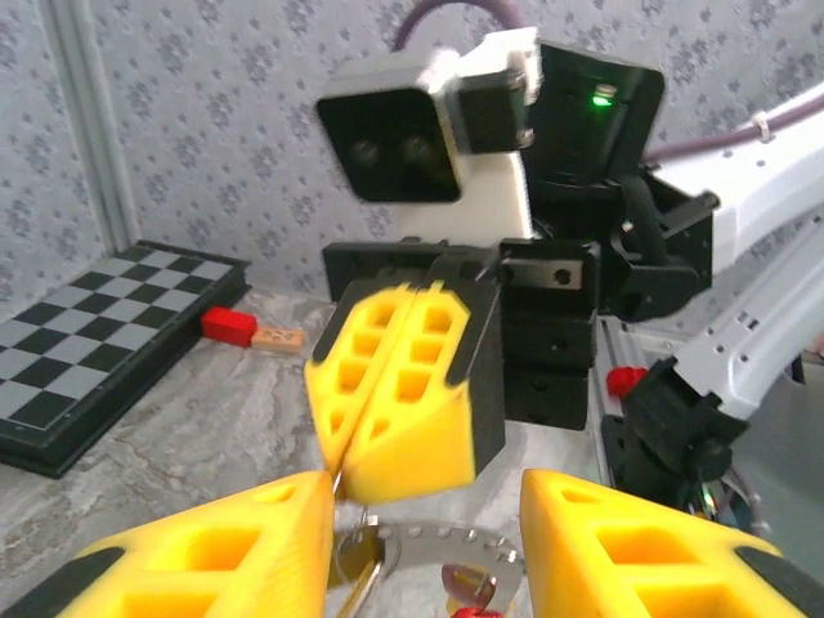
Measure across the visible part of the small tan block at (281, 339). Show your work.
Real size ≈ 6.3 cm
Edge pixels: (251, 339), (303, 339)
Size in pixels = 303 − 251 = 52 px
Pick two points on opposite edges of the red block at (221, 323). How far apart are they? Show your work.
Real size ≈ 6.8 cm
Edge pixels: (201, 318), (253, 333)
Size in pixels = √((253 − 201)² + (333 − 318)²) = 54 px
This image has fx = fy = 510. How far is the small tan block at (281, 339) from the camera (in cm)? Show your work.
Depth = focal length × real size / size in pixels = 510 × 6.3 / 52 = 61.8 cm
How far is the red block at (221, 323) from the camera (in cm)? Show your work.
Depth = focal length × real size / size in pixels = 510 × 6.8 / 54 = 64.2 cm
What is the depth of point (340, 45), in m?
0.625
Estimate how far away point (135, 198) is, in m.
0.786
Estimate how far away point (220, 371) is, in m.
0.589
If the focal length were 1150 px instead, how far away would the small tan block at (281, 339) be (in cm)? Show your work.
Depth = focal length × real size / size in pixels = 1150 × 6.3 / 52 = 139.3 cm
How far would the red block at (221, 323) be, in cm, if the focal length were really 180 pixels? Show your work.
Depth = focal length × real size / size in pixels = 180 × 6.8 / 54 = 22.7 cm
